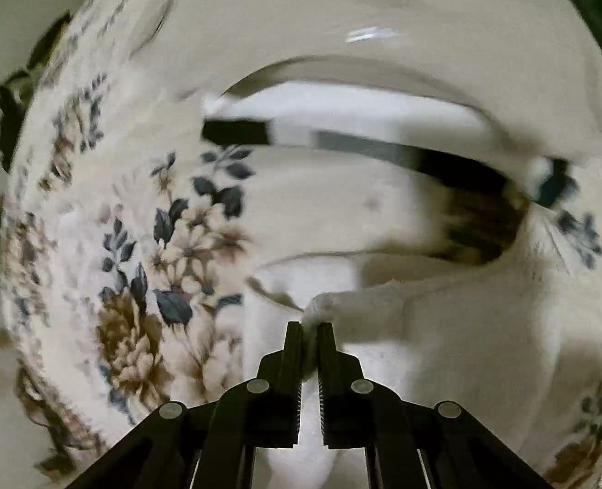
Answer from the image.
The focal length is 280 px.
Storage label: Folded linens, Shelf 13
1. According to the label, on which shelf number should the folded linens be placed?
The folded linens should be placed on shelf 13.
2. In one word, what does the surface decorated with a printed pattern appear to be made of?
Fabric
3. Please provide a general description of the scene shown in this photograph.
A black gripper is positioned over a piece of white cloth that lies on a cream fabric surface printed with brown and dark blue flowers and leaves. At the top of the picture is a smooth, pale beige object with a curved edge and a white area beneath it.
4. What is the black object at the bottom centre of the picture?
A two-jawed gripper
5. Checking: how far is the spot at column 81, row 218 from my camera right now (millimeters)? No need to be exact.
262 mm
